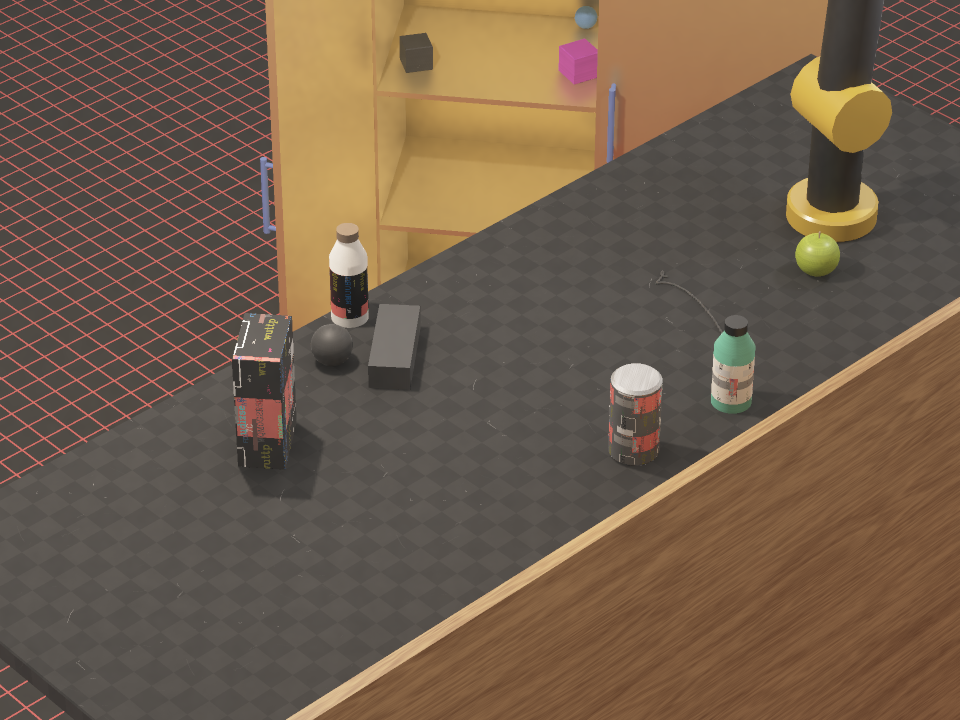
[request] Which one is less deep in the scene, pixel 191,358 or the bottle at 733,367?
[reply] The bottle at 733,367.
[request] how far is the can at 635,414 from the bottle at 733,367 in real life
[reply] 0.18 m.
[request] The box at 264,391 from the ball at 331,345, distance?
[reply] 0.23 m.
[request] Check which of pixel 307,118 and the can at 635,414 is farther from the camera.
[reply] Pixel 307,118.
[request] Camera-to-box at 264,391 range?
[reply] 3.84 m.
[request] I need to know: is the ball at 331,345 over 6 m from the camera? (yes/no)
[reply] No.
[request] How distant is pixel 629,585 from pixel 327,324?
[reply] 0.66 m.
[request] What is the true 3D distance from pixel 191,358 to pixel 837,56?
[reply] 1.73 m.
